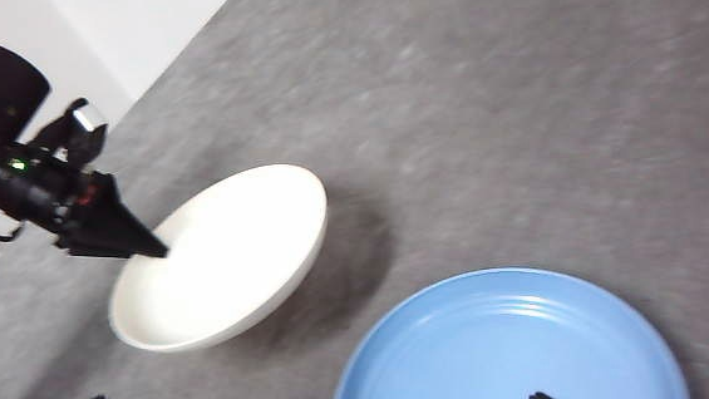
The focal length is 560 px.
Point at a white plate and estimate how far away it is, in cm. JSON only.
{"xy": [242, 241], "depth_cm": 50.3}
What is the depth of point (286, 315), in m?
0.470
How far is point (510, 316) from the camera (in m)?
0.375
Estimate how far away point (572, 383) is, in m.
0.339
